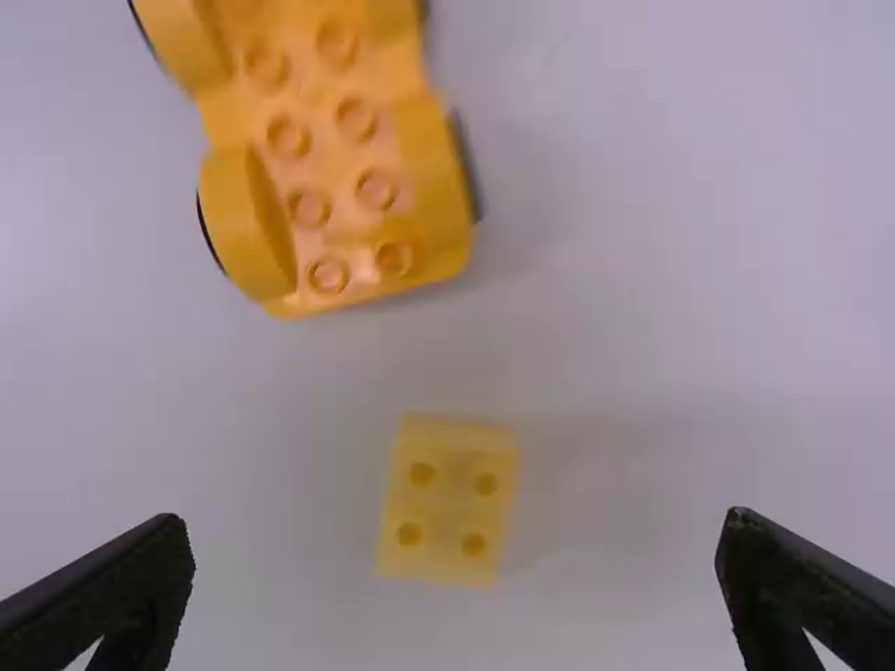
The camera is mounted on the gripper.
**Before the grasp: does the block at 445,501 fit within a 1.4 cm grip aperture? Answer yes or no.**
No.

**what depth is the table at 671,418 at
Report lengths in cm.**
I'd estimate 16.0 cm.

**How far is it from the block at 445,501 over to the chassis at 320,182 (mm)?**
Somewhere around 85 mm.

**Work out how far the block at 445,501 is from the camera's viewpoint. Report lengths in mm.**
About 144 mm.

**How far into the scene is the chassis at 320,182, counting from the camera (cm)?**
Its depth is about 12.4 cm.

